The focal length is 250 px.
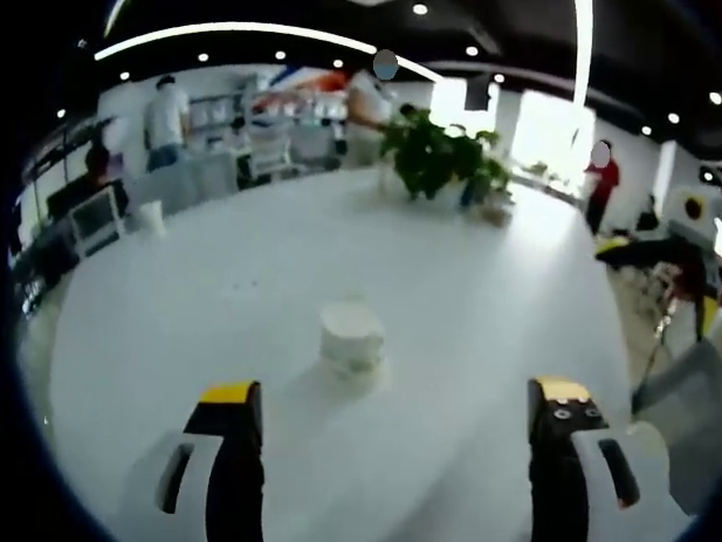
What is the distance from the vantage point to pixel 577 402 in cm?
5.9

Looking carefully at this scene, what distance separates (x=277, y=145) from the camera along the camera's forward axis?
2.303m

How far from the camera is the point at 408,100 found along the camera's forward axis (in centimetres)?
461.5

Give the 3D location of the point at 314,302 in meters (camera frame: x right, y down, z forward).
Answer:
(-0.065, 0.043, 0.342)

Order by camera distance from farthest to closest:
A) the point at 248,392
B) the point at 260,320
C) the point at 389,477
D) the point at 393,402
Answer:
the point at 260,320 → the point at 393,402 → the point at 389,477 → the point at 248,392

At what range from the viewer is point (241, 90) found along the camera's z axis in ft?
10.886

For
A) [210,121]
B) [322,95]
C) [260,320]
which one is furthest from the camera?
[322,95]

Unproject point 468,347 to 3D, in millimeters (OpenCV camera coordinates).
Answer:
(132, 94, 278)

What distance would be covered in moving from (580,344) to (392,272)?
344mm

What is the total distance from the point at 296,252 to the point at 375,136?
3.914 ft

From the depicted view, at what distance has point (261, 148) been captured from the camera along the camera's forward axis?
2266mm

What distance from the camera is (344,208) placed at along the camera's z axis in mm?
670

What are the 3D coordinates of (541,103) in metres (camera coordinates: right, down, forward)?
(3.309, -3.290, 3.014)

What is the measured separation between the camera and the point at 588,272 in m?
0.461

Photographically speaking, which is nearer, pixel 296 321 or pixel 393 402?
pixel 393 402

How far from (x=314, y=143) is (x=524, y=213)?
7.509ft

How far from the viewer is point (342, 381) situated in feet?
0.739

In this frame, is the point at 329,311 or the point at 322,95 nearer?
the point at 329,311

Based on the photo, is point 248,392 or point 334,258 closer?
point 248,392

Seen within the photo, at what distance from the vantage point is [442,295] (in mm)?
366

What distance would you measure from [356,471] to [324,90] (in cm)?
588.0

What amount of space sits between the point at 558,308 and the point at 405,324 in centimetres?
29.6

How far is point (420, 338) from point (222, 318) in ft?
0.867
